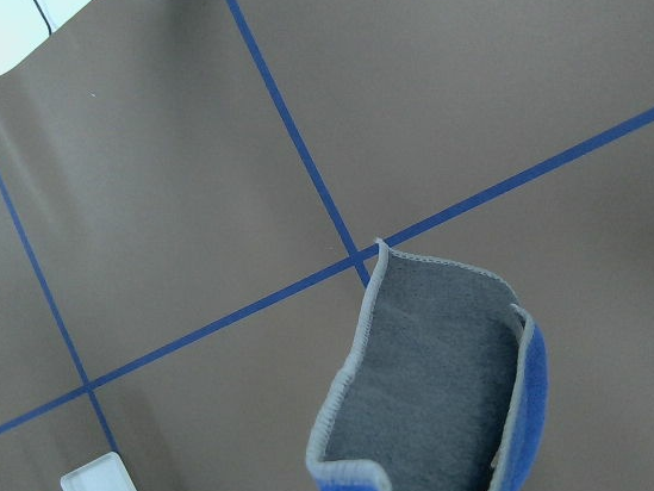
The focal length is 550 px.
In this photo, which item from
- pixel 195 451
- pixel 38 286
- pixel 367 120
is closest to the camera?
pixel 367 120

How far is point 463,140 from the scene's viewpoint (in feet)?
1.65

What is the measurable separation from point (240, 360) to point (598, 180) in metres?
0.41

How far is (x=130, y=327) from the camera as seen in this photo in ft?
2.19

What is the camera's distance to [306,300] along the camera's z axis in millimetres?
579

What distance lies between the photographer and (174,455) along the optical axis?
66.3 centimetres

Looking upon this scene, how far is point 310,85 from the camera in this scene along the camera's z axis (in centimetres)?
55.5

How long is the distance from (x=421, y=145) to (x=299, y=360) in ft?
0.84

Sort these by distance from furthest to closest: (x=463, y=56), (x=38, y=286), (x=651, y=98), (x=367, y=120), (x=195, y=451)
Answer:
1. (x=38, y=286)
2. (x=195, y=451)
3. (x=367, y=120)
4. (x=463, y=56)
5. (x=651, y=98)

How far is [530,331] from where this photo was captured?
214 millimetres

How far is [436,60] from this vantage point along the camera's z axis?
1.663 feet

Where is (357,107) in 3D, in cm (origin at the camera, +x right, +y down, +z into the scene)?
(3.0, -13.5, 53.9)

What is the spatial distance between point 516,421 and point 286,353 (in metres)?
0.43

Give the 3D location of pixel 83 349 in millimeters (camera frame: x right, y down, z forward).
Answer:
(-307, 132, 700)

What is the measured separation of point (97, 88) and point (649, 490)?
0.70 m

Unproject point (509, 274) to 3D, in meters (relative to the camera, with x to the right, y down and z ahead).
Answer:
(0.166, 0.027, 0.500)

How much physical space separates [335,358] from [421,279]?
13.85 inches

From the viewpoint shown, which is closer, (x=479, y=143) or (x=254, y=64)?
(x=479, y=143)

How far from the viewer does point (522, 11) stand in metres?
0.48

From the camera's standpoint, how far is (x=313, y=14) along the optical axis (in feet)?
1.79

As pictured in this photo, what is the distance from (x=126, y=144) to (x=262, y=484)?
1.374 ft

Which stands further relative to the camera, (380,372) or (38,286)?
(38,286)

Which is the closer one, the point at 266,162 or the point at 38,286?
the point at 266,162
